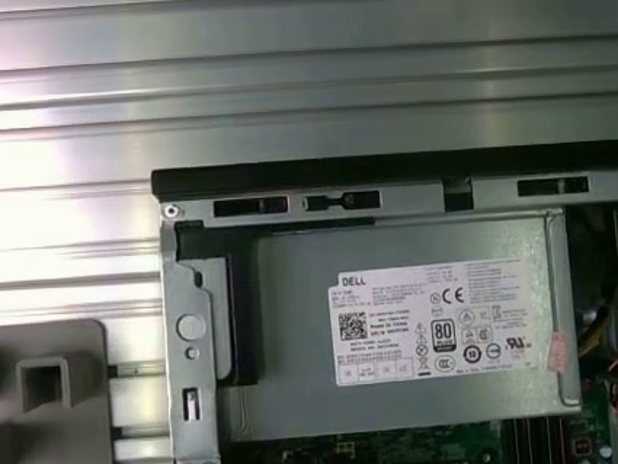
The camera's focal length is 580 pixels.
For the spot at pixel <240, 85> and the spot at pixel <396, 226>, whose distance to the camera is larger?
Answer: spot at pixel <240, 85>
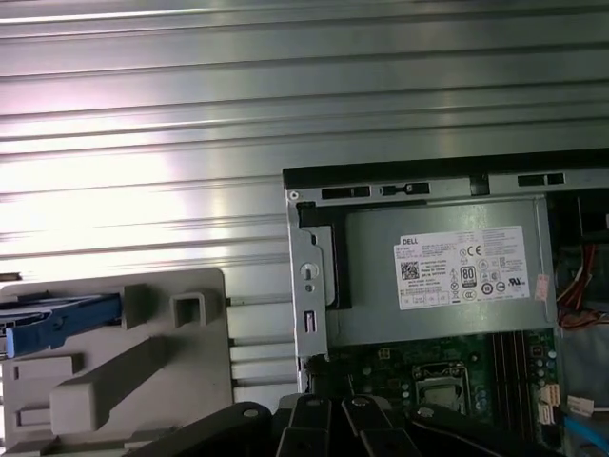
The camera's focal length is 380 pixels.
For the spot at pixel <313, 386> and the spot at pixel <327, 225>, whose distance to the camera is larger?
Answer: spot at pixel <327, 225>
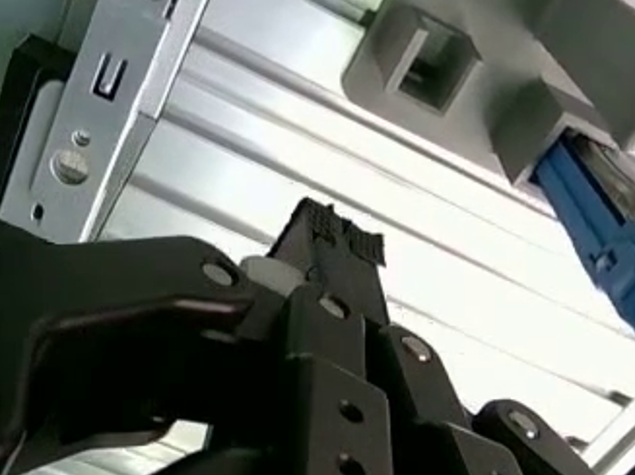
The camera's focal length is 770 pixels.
For the spot at pixel <474, 363> and the spot at pixel <568, 47>, whose distance to the camera is larger?
Answer: spot at pixel <474, 363>
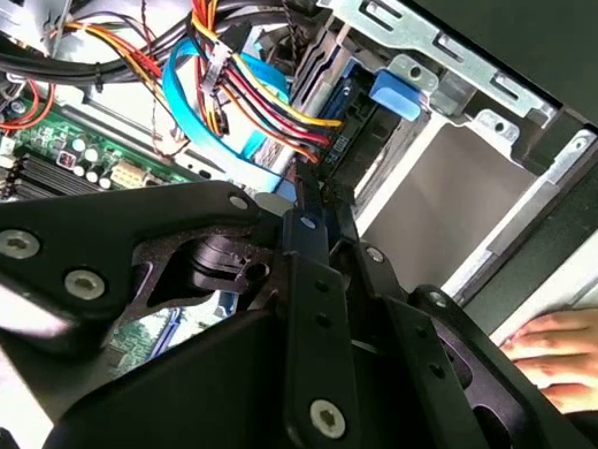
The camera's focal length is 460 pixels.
For the spot at pixel <159, 256> and the spot at pixel <431, 33>, whose distance to the camera is larger?
Answer: spot at pixel <431, 33>
